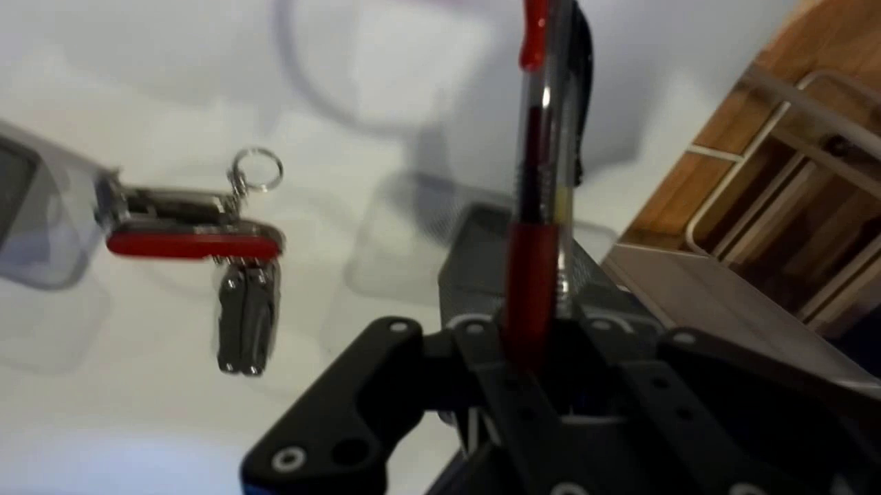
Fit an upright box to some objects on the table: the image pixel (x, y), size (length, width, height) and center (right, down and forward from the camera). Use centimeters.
- red multi-tool keychain: [185, 224], [13.6, 10.0, 2.7], [-13.4, 1.9, 30.6] cm

